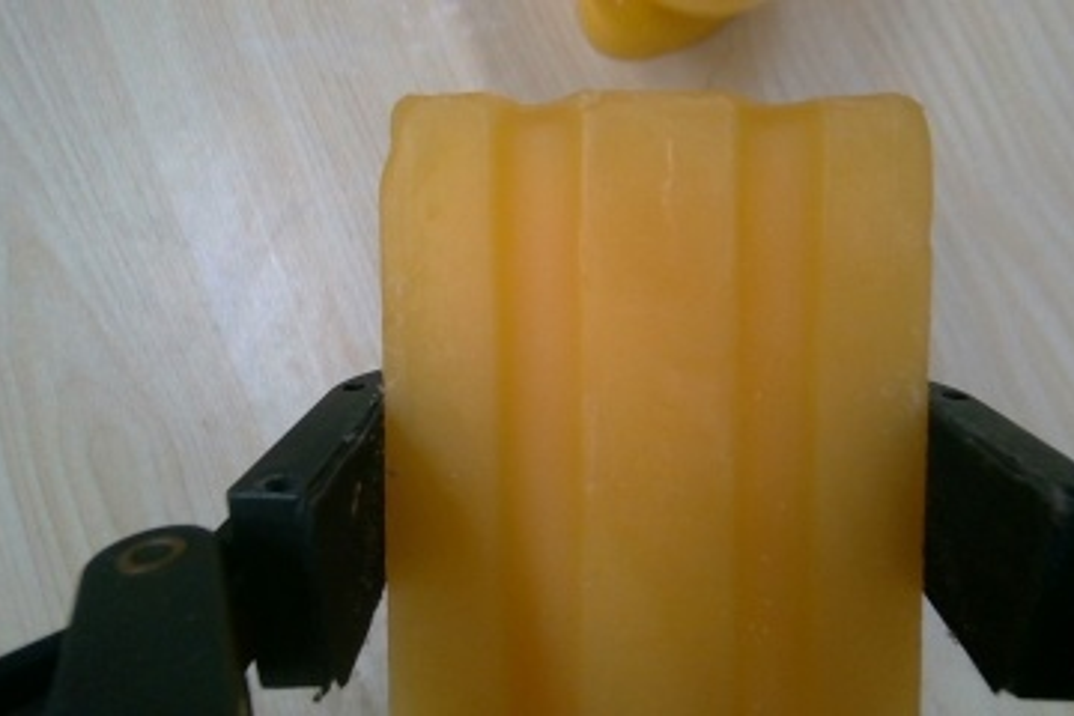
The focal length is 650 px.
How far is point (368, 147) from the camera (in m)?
0.163
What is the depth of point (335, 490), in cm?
6.8
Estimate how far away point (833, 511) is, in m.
0.078
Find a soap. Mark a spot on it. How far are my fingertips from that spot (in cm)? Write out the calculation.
Where the fingertips would meet: at (629, 395), depth ≈ 11.2 cm
Soap: at (654, 249), depth ≈ 7.5 cm
Forward = object depth - fingertip depth = 7.5 - 11.2 = -3.7 cm
Right of the fingertips ≈ 0.0 cm
Down from the fingertips ≈ -1.9 cm
Distance = √(forward² + right² + down²) = √((-3.7)² + 0.0² + (-1.9)²) = 4.2 cm
